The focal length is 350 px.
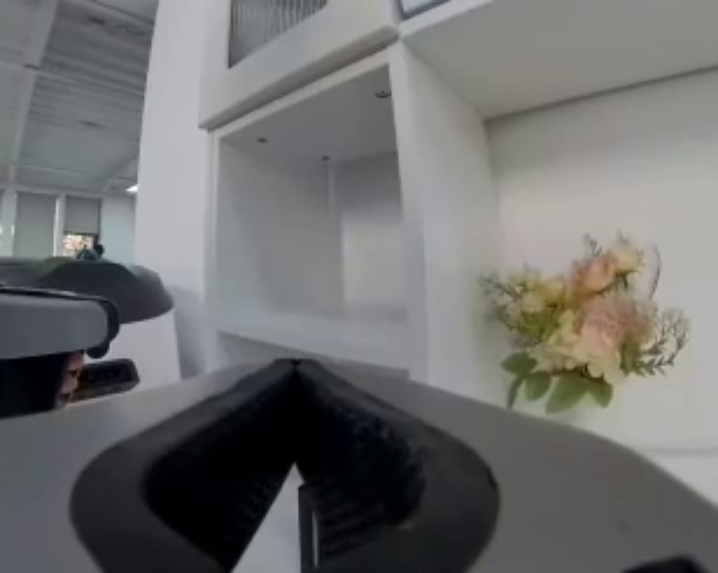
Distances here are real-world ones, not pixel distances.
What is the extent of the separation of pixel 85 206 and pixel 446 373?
5753mm

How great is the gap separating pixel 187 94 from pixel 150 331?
736 mm

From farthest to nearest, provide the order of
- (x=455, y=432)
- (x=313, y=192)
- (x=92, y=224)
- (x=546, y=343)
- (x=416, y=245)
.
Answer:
(x=92, y=224) → (x=313, y=192) → (x=546, y=343) → (x=416, y=245) → (x=455, y=432)

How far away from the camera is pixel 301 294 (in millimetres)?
533

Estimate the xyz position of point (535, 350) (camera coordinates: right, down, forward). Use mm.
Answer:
(168, 66, 339)

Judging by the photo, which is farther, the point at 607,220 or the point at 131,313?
the point at 131,313

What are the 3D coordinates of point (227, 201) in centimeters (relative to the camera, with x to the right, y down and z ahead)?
(-16.6, -10.3, 41.4)

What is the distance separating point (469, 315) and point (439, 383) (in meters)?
0.080

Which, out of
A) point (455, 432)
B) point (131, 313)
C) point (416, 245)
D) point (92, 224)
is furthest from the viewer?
point (92, 224)

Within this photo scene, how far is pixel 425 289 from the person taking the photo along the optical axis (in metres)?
0.258

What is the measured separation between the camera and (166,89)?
1010mm

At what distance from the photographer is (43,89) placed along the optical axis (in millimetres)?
1907

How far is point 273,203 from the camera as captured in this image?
47.8 centimetres

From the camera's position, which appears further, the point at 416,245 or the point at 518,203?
the point at 518,203

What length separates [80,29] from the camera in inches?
54.00

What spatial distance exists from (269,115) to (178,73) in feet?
3.113

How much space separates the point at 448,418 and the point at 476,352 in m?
0.281

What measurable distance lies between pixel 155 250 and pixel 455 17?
3.766 feet

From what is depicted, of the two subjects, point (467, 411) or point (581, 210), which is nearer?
point (467, 411)

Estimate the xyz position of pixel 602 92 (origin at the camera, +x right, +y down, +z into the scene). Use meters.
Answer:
(0.306, -0.212, 0.349)

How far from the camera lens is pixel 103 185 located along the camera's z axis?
14.173 feet

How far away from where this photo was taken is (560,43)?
24.7 centimetres

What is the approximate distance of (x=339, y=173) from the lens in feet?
1.924
